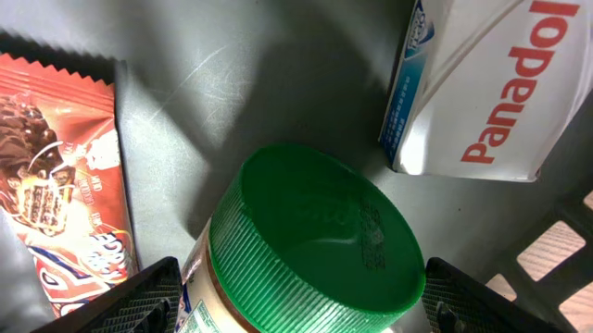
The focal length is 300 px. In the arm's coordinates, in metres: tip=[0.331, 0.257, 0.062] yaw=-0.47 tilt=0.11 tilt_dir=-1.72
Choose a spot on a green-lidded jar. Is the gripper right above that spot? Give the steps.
Green-lidded jar: at (310, 241)
Spot straight below the gripper: (293, 192)
Error right in the image ≈ 0.004 m
Error up in the image ≈ 0.021 m (measured parallel to the ground, though from here the point appears below the landing spot)
Image right, in the arm's axes = (cos(yaw), sin(yaw)) = (cos(-0.47), sin(-0.47)) = (0.892, -0.453)
Image up, in the arm's axes = (-sin(yaw), cos(yaw)) = (0.453, 0.892)
Move = error right × image right + error up × image up = 0.004 × (0.892, -0.453) + 0.021 × (0.453, 0.892) = (0.013, 0.017) m
Target = tip + move = (0.331, 0.257) + (0.013, 0.017) = (0.344, 0.274) m
Length of the move = √(0.013² + 0.017²) = 0.021 m
Lined up (within 0.02 m)? 0.021 ≥ 0.02, so no
